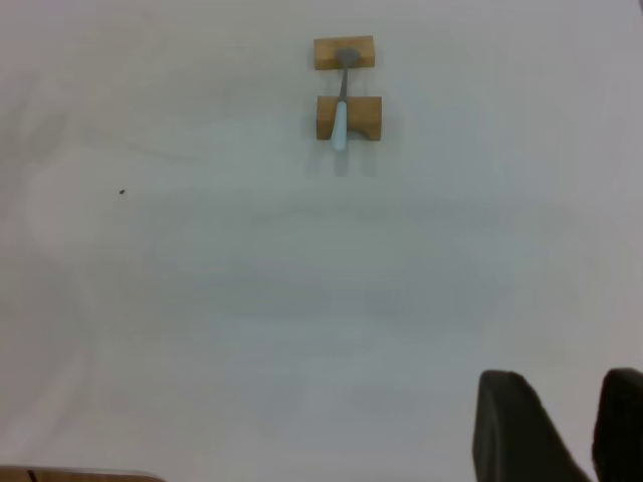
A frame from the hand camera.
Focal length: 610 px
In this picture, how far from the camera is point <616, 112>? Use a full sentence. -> Point <616, 112> sits 59.6 cm from the camera.
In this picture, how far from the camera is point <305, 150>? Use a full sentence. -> Point <305, 150> sits 58.0 cm from the camera.
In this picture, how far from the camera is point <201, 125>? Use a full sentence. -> Point <201, 125> sits 59.5 cm from the camera.
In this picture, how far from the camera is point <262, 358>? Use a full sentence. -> Point <262, 358> sits 48.6 cm from the camera.
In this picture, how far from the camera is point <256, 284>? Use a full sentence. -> Point <256, 284> sits 51.6 cm from the camera.
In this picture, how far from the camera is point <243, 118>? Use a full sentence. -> Point <243, 118> sits 59.7 cm from the camera.
